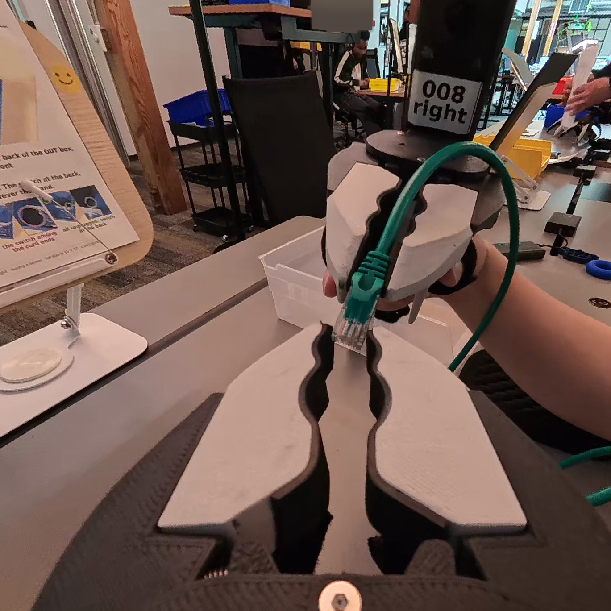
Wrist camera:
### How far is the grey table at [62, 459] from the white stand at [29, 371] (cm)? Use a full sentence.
The white stand at [29, 371] lies at a distance from the grey table at [62, 459] of about 15.6 centimeters.

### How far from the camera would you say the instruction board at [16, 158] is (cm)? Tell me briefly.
The instruction board at [16, 158] sits 40.4 centimeters from the camera.

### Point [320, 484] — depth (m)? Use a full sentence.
In this image, the depth of point [320, 484] is roughly 0.075 meters.

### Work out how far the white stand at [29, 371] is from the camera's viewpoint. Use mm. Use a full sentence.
The white stand at [29, 371] lies at roughly 479 millimeters from the camera.

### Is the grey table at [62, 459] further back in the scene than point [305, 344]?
Yes.

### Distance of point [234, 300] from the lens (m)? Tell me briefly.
Looking through the camera, point [234, 300] is about 0.627 meters away.

